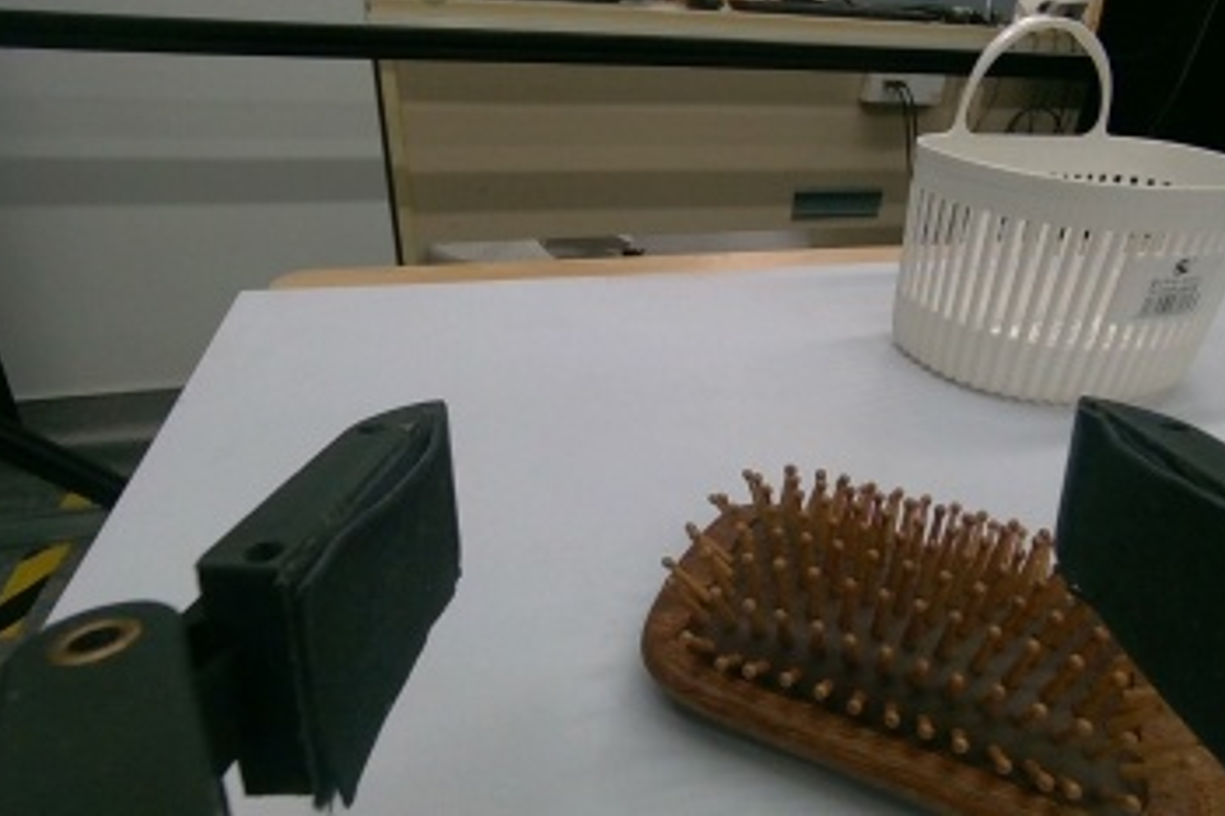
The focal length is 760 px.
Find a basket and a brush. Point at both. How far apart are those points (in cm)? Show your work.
Basket: pixel (1079, 232), depth ≈ 30.2 cm
Brush: pixel (873, 632), depth ≈ 17.5 cm
Gap in the image plane ≈ 16.6 cm
Depth gap = 30.2 − 17.5 = 12.7 cm
Total distance = √(gap in the image plane² + depth gap²) = √(16.6² + 12.7²) = 20.9 cm
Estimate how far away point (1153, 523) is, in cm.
8.4
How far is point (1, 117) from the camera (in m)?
1.13
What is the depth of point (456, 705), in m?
0.19
